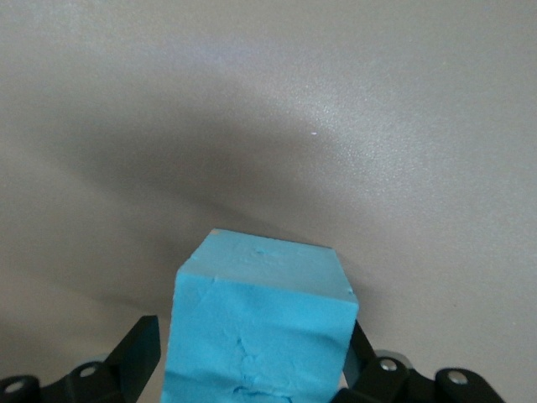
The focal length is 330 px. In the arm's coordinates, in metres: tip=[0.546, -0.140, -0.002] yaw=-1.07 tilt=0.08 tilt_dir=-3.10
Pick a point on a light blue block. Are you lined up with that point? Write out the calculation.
Light blue block: at (261, 328)
Going straight down, the gripper lands at: (249, 318)
Offset right in the image ~ 0.009 m
Offset up in the image ~ 0.029 m, after correcting for the viewing angle (in raw pixels, the point is below the landing spot)
Image right, in the arm's axes = (cos(yaw), sin(yaw)) = (cos(-1.07), sin(-1.07)) = (0.480, -0.877)
Image up, in the arm's axes = (-sin(yaw), cos(yaw)) = (0.877, 0.480)
Move = offset right * image right + offset up * image up = 0.009 * (0.480, -0.877) + 0.029 * (0.877, 0.480) = (0.030, 0.006) m
New position = tip + move = (0.546, -0.140) + (0.030, 0.006) = (0.576, -0.134) m
Distance to move = sqrt(0.030**2 + 0.006**2) = 0.031 m
Lined up (within 0.02 m)? 0.031 >= 0.02, so no
